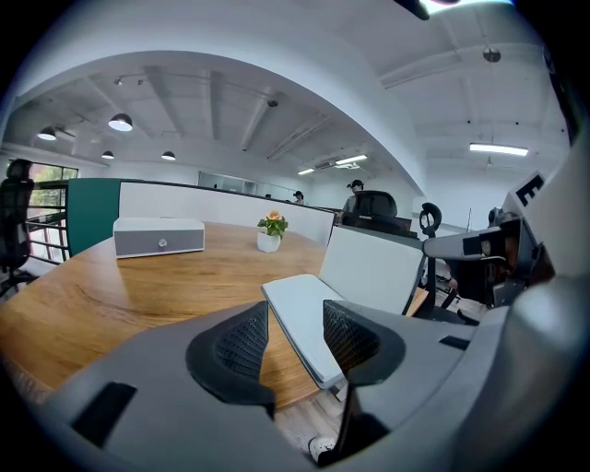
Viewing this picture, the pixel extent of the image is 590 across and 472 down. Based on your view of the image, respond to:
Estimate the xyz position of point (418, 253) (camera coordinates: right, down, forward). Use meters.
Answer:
(0.175, 0.025, 0.156)

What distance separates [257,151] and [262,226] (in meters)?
5.983

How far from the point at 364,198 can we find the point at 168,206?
1.341m

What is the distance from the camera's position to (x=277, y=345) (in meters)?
0.150

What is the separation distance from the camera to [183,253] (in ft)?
1.097

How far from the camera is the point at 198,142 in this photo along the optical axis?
4.023 meters

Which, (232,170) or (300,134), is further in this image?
(232,170)

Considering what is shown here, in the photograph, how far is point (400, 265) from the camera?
0.585ft

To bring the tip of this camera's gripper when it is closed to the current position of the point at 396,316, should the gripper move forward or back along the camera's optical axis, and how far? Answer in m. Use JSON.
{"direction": "back", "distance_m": 0.041}

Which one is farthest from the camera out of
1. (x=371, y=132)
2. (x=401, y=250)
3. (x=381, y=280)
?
(x=371, y=132)

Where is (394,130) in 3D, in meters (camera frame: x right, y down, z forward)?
(1.750, -1.841, 1.786)

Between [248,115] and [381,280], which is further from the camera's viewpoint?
[248,115]

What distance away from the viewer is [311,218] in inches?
50.21

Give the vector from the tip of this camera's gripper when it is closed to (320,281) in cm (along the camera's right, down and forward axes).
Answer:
(5.4, 5.9, 21.2)

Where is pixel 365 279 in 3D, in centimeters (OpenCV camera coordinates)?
(13.1, 8.3, 23.4)

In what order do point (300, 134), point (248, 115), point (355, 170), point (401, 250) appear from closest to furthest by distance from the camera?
point (401, 250)
point (248, 115)
point (300, 134)
point (355, 170)

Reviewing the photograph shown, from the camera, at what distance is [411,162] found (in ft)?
7.405

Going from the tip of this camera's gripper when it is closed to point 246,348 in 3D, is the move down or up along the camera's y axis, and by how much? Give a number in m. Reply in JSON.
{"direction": "down", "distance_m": 0.024}

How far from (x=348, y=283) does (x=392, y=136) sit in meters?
2.776

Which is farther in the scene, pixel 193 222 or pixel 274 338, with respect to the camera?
pixel 193 222

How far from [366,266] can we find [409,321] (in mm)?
191

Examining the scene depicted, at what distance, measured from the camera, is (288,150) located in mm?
5072

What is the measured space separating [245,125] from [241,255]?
5063 mm

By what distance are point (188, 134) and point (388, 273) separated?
6610 mm

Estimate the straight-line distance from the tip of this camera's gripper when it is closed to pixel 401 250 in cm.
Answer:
17.3

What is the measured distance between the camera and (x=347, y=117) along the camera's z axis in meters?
1.315

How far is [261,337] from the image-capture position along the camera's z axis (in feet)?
0.315
